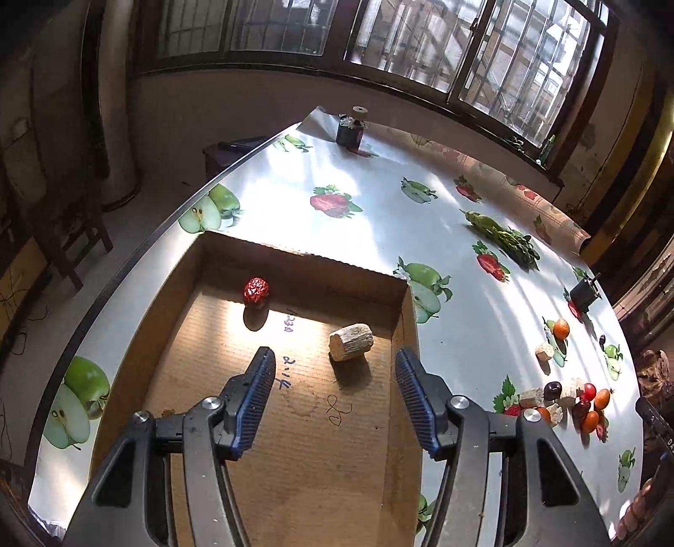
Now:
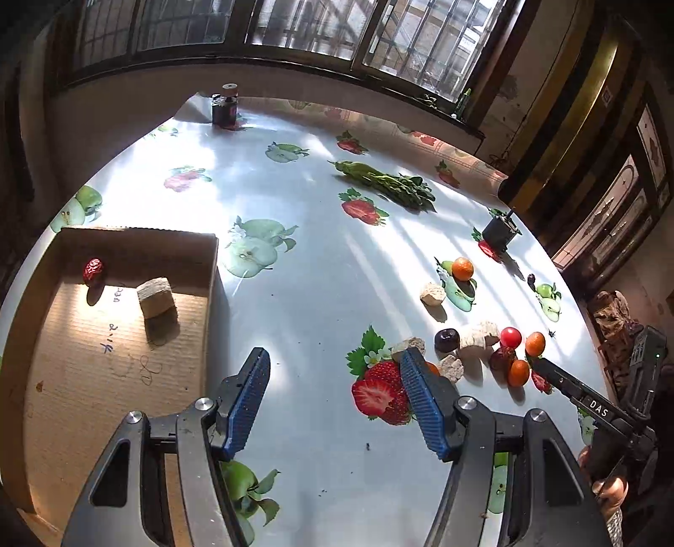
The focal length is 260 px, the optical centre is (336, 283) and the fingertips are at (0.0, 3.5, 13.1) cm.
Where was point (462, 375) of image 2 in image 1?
[560, 419]
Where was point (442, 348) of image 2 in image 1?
[547, 397]
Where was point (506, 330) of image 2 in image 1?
[586, 386]
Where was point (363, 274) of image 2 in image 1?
[501, 330]
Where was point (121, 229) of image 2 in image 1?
[300, 253]
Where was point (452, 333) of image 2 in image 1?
[558, 385]
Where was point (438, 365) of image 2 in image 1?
[549, 410]
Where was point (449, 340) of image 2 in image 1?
[554, 391]
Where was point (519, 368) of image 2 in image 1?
[591, 418]
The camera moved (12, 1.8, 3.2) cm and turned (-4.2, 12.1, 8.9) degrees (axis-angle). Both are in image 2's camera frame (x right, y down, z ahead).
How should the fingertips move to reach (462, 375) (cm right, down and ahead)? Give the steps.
Same point in image 1: (560, 419)
Lens distortion: too large to triangulate
Estimated depth ≈ 21.3 cm
Right of the camera ≈ 11.9 cm
Down from the camera ≈ 8.6 cm
Offset = (right, down, depth) − fingertips = (11.9, 8.6, 21.3) − (0.0, 3.5, 13.1) = (11.9, 5.1, 8.2) cm
If I closed now, would that point be between the fingertips? no
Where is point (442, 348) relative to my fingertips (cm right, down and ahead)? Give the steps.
Same point in image 1: (547, 397)
Lens distortion: too large to triangulate
Estimated depth ≈ 24.2 cm
Right of the camera ≈ 10.8 cm
Down from the camera ≈ 6.6 cm
Offset = (right, down, depth) − fingertips = (10.8, 6.6, 24.2) − (0.0, 3.5, 13.1) = (10.8, 3.1, 11.1) cm
If I closed now, would that point be between the fingertips? no
